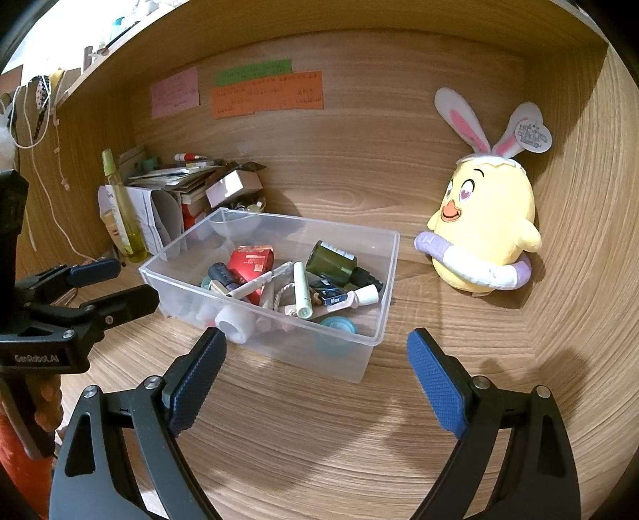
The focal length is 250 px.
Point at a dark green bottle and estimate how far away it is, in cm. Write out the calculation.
Position in the image: (329, 262)
Edges: (339, 285), (353, 256)
Apparent size = sqrt((353 - 339)^2 + (285 - 256)^2) = 32 px
Real size ≈ 3.9 cm
Distance from the camera = focal length * real size / apparent size = 250 * 3.9 / 32 = 30.5 cm
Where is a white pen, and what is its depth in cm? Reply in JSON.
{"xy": [258, 282], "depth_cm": 26.6}
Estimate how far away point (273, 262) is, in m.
0.34
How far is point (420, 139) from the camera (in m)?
0.31
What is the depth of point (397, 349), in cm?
23.0
